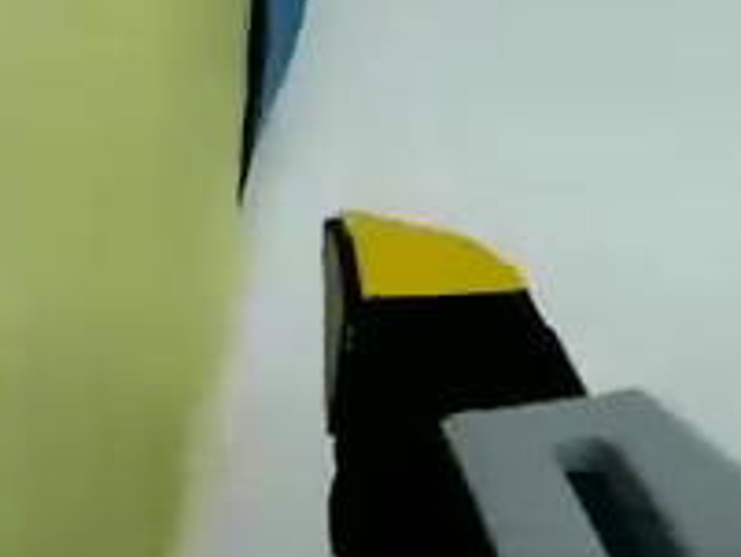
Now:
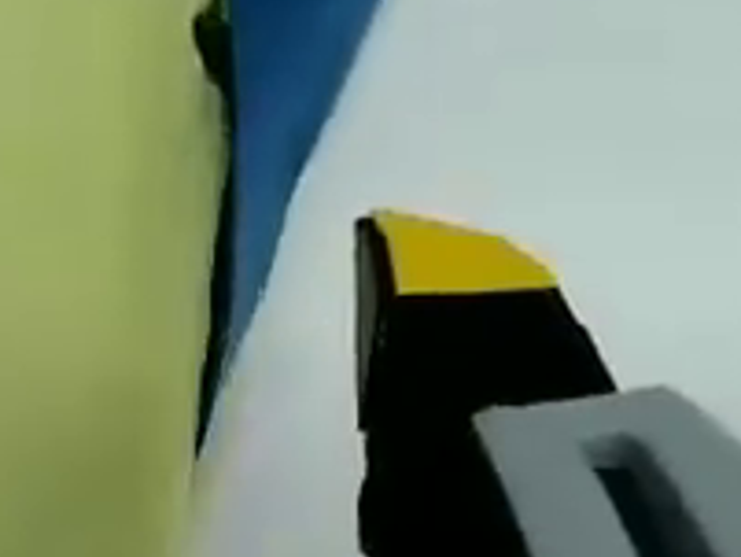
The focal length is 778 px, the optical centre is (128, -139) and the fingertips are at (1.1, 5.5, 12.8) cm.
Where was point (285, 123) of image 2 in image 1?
out of view
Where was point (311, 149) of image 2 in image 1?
out of view
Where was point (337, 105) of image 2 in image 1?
out of view
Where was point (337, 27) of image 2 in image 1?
out of view
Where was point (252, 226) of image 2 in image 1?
[278, 46]
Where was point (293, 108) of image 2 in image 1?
out of view
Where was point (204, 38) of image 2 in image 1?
out of view
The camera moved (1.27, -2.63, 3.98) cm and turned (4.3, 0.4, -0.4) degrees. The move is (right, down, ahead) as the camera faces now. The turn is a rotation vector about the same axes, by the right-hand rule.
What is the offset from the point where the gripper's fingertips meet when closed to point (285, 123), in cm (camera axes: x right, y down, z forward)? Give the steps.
Same point in image 1: out of view, so can't triangulate
Depth: about 17.8 cm
Right of the camera: about 3.8 cm
Down from the camera: about 6.3 cm
From the fingertips = (right, down, depth) - fingertips = (3.8, 6.3, 17.8) - (1.1, 5.5, 12.8) = (2.7, 0.8, 5.0) cm
Would closing now pinch that exact spot? no
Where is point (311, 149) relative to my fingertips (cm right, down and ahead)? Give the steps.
Same point in image 1: out of view, so can't triangulate
Depth: about 18.1 cm
Right of the camera: about 4.6 cm
Down from the camera: about 7.2 cm
From the fingertips = (right, down, depth) - fingertips = (4.6, 7.2, 18.1) - (1.1, 5.5, 12.8) = (3.5, 1.7, 5.3) cm
Would closing now pinch that exact spot? no
